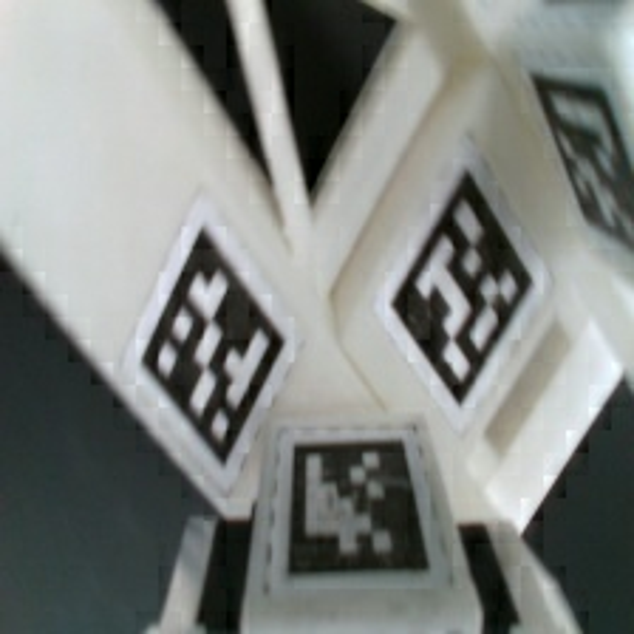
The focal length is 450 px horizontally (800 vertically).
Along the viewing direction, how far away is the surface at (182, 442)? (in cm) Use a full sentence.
The scene depth at the surface at (182, 442) is 9.3cm.
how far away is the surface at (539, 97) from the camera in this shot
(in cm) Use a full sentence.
In this image, the depth of the surface at (539, 97) is roughly 7.7cm.
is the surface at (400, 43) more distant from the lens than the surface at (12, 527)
Nope.
